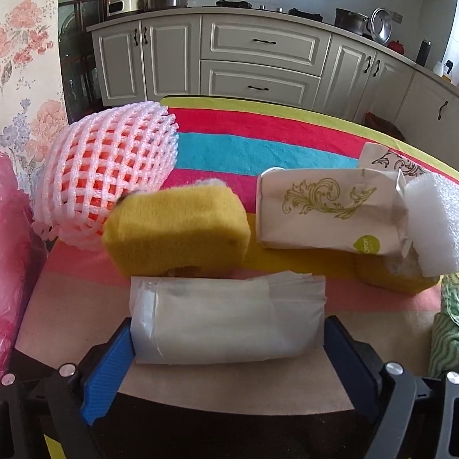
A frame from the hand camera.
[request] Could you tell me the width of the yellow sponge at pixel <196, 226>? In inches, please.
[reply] I'd say 1.5 inches.
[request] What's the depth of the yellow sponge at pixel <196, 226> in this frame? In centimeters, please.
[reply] Around 9.6 centimeters.
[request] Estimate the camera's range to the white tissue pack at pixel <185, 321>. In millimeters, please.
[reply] Roughly 103 millimeters.
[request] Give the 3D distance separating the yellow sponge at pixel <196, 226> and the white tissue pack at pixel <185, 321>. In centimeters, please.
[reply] 4.2 centimeters or so.
